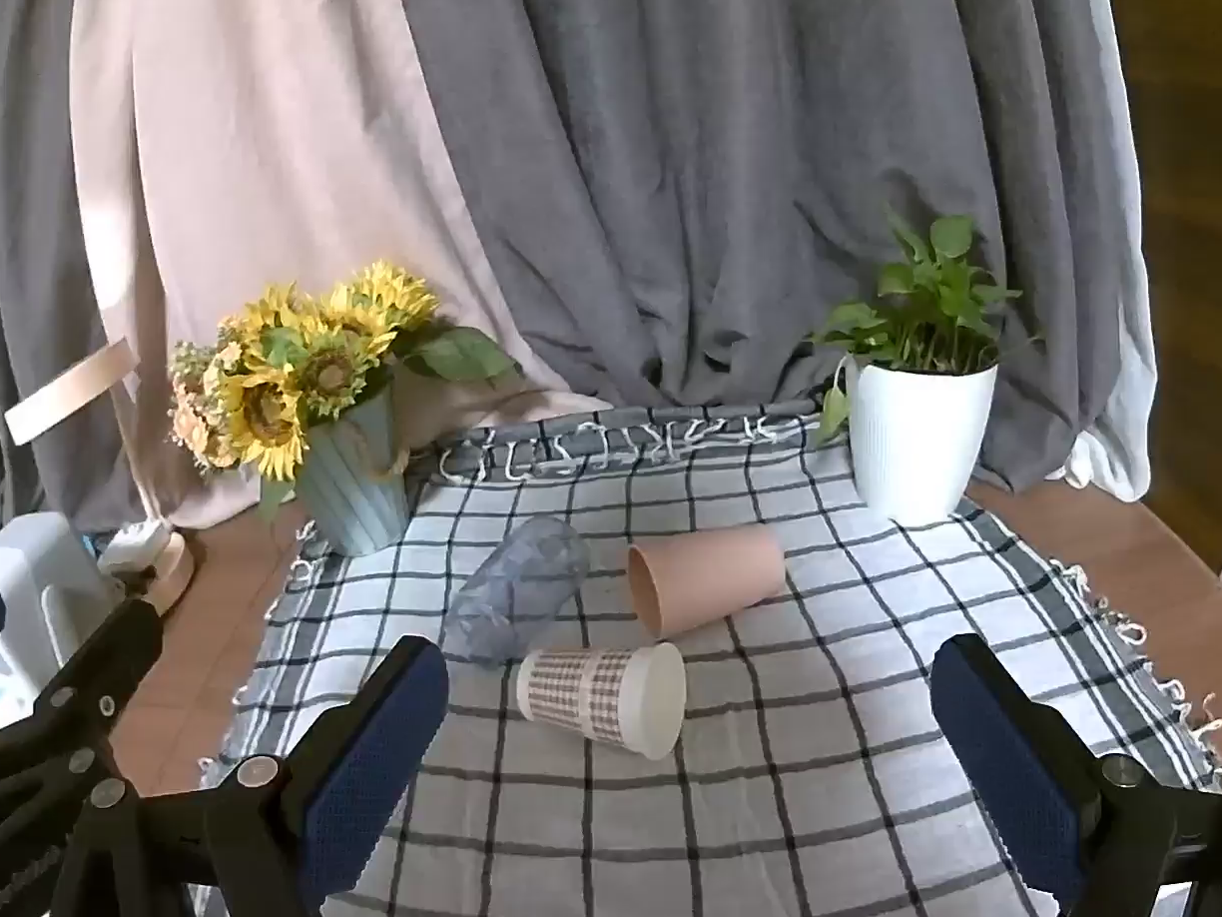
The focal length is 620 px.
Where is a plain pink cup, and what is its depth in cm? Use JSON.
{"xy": [699, 577], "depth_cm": 43.9}
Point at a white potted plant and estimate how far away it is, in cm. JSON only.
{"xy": [920, 348], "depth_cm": 50.7}
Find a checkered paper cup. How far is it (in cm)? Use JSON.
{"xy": [610, 695], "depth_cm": 34.2}
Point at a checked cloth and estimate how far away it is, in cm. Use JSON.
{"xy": [799, 893], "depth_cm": 27.5}
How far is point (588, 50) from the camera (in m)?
0.470
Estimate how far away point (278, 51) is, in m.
0.424
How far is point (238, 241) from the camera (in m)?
0.502
